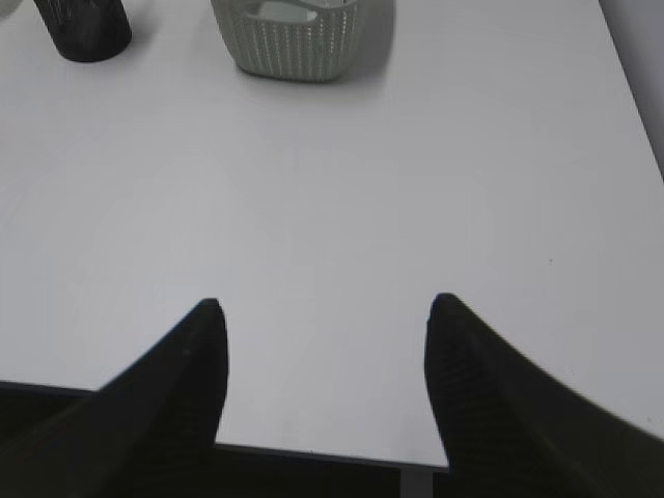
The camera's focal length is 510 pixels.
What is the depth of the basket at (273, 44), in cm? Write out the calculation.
True size ≈ 12.8 cm
Edge pixels: (224, 40), (359, 40)
Apparent size = 359 - 224 = 135 px
Depth = focal length · true size / apparent size = 510 · 12.8 / 135 = 48.4 cm
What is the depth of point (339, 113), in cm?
48.7
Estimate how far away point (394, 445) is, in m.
0.32
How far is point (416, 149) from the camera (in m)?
0.46
